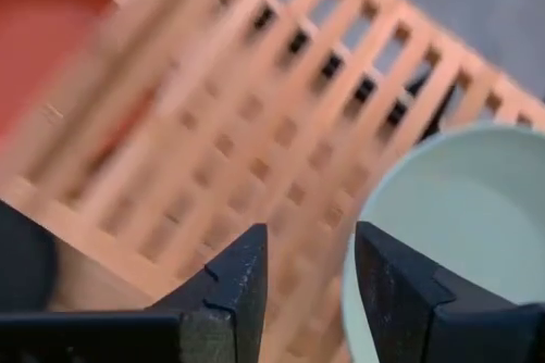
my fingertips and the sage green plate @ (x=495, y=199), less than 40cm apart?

Yes.

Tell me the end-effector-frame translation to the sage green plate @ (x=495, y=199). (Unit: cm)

13.1cm to the right, 3.9cm down, 11.6cm forward.

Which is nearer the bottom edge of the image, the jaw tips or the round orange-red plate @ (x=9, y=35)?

The jaw tips.

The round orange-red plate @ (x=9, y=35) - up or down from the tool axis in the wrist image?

Up.

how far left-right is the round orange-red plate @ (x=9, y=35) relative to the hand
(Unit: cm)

29.0cm to the left.

